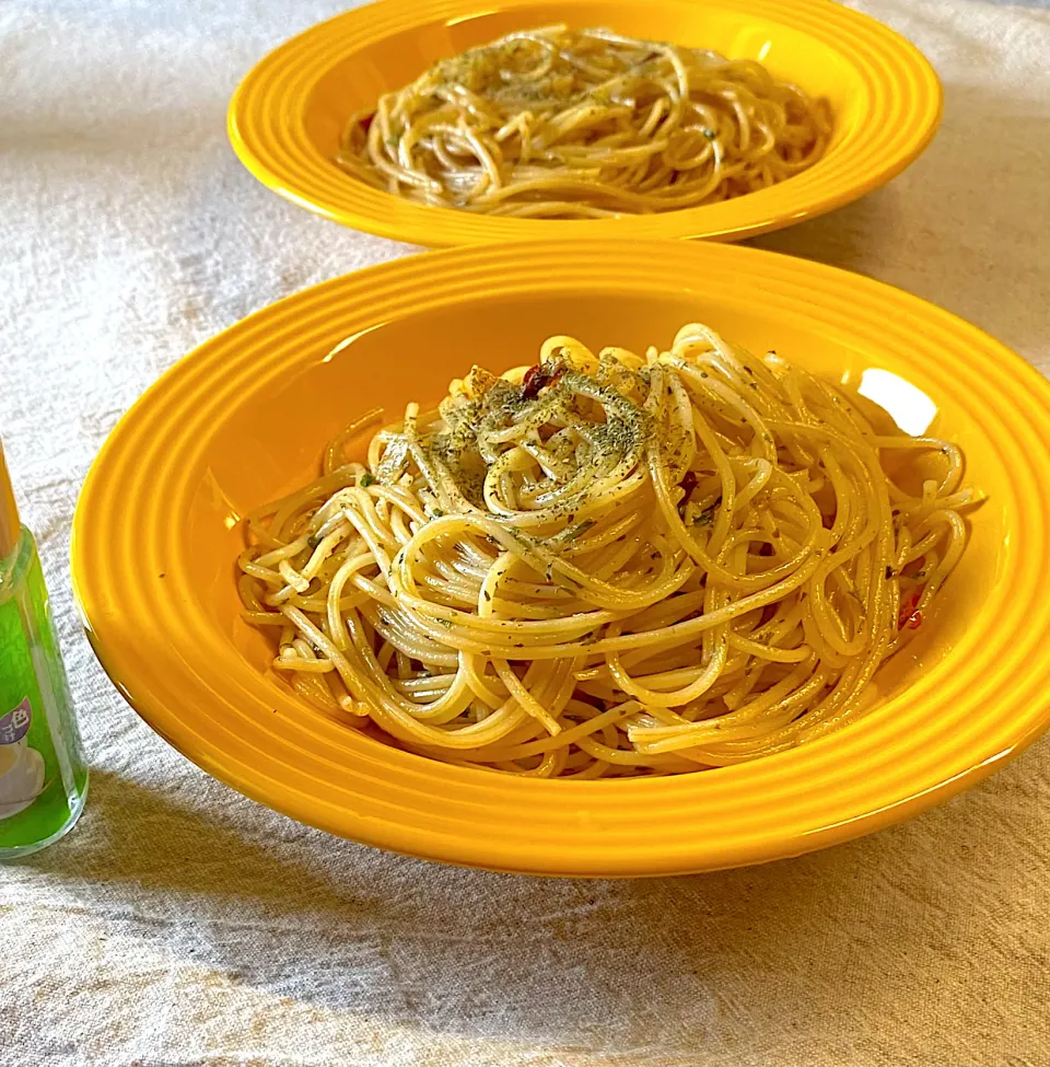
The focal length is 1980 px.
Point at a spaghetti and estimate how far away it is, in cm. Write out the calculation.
Location: (611, 560)
Edge pixels: (245, 604), (961, 522)
Span in pixels = √((961 − 245)² + (604 − 522)²) = 721 px
Real span ≈ 16.5 cm
Distance = focal length × real span / span in pixels = 1980 × 16.5 / 721 = 45.3 cm
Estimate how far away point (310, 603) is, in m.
0.463
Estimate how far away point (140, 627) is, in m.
0.413
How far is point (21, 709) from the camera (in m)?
0.409
